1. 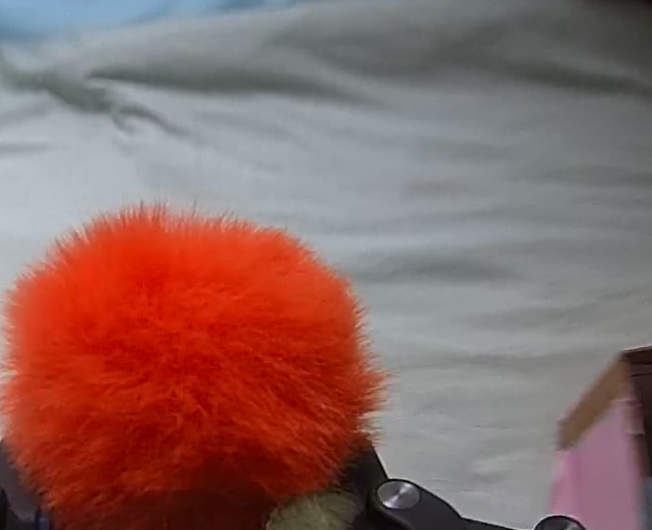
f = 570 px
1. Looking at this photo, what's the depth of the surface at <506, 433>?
351 millimetres
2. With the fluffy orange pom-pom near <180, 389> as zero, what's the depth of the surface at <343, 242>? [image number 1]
363 millimetres
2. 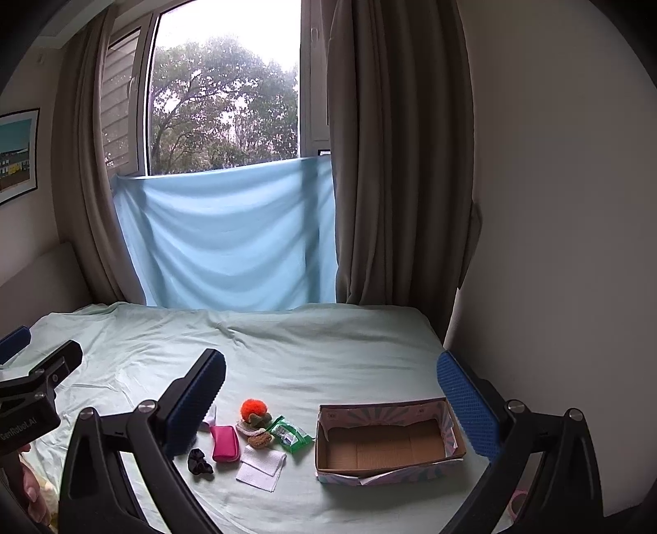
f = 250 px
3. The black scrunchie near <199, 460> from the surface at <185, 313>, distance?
734 millimetres
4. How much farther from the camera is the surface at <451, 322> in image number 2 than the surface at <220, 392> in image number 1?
971 millimetres
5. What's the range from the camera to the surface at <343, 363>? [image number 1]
89 millimetres
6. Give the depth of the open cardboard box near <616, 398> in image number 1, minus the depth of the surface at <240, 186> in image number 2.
-762 millimetres
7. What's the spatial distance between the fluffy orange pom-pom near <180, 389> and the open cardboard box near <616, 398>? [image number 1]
267 millimetres
